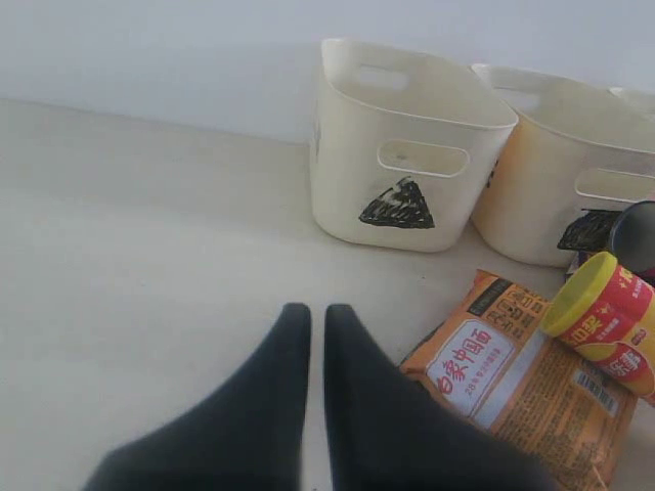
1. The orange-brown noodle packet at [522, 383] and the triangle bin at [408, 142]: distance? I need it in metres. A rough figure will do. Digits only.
0.21
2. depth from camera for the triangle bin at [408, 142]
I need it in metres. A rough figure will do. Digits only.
0.44
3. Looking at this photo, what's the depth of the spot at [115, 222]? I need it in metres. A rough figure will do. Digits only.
0.45
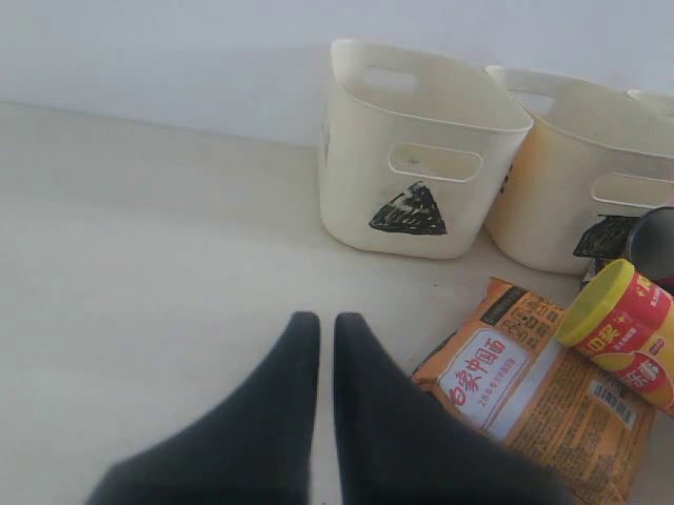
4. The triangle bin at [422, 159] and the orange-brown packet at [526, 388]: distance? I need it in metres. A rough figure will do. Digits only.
0.20
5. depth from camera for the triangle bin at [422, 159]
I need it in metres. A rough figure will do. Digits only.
0.44
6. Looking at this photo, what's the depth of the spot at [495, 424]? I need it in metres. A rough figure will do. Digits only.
0.32
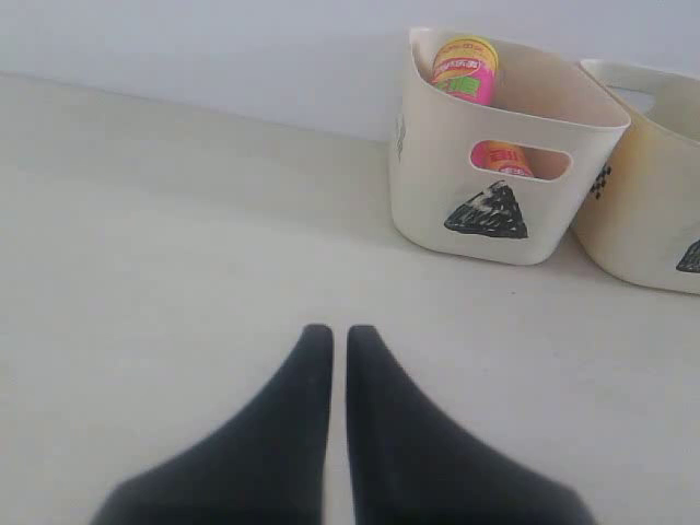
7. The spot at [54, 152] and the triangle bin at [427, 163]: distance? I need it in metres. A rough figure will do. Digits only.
0.35
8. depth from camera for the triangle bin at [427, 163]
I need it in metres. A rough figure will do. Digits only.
0.44
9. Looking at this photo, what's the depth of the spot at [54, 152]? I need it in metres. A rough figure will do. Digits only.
0.52
